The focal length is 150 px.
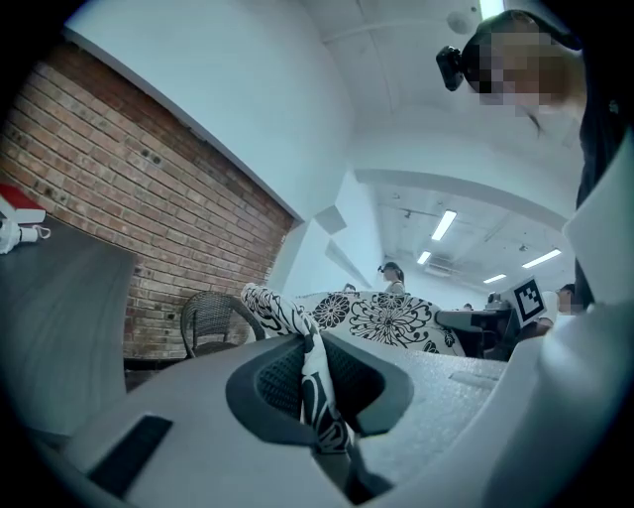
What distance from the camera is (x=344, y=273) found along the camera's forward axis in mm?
2970

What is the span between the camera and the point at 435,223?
3.002 metres

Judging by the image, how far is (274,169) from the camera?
895mm

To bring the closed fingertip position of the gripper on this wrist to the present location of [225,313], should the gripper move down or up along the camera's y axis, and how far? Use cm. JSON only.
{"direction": "down", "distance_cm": 31.9}

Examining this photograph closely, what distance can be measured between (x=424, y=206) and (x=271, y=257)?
3209 mm

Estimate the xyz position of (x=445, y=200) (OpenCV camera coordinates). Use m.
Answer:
(2.497, -1.076, 2.294)

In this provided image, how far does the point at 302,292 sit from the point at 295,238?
52.8cm

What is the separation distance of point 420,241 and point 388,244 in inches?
46.24

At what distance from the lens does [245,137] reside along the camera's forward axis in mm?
659

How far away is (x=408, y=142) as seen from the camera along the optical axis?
1.204 m

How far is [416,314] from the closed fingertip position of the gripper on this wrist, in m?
0.214

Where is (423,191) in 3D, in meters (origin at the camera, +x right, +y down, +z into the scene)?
(2.035, -1.227, 2.383)

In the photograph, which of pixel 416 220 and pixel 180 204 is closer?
pixel 180 204

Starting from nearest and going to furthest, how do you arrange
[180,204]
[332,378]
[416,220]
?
[332,378] < [180,204] < [416,220]

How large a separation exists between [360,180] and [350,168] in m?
0.253

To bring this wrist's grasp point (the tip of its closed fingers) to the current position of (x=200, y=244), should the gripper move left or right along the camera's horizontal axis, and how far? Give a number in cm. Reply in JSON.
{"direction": "left", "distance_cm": 69.6}

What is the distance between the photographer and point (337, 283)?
2.786 meters

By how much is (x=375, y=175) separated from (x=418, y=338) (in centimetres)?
157.5

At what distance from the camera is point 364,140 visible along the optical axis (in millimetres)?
1471

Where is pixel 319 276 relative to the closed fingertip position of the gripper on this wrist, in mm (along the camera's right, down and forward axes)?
(30, 233, 2003)

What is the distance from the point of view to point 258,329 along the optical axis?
921 mm

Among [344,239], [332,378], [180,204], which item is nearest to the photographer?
[332,378]

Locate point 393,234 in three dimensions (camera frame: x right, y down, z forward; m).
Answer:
(2.328, -0.653, 4.223)

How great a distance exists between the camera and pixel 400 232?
396.5 centimetres

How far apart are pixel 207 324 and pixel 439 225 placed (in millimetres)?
3979

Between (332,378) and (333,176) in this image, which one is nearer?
(332,378)
